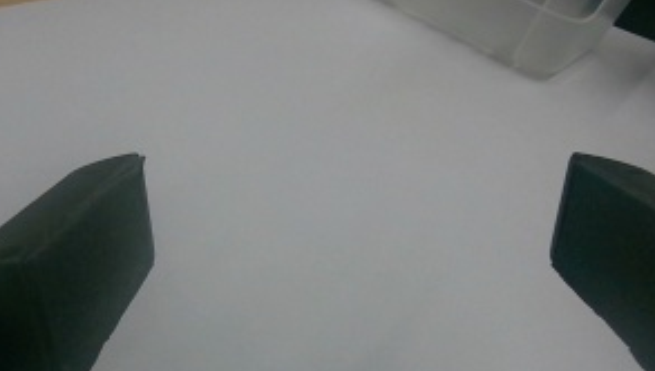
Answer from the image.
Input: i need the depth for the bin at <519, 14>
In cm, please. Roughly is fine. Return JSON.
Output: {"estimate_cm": 37}
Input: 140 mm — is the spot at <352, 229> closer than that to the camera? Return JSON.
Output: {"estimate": false}
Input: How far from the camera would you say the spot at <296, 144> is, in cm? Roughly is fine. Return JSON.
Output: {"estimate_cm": 28}
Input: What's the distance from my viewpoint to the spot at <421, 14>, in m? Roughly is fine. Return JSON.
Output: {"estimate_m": 0.43}
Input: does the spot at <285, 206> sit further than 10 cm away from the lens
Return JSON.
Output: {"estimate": true}
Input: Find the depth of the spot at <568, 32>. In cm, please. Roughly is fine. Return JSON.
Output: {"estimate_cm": 36}
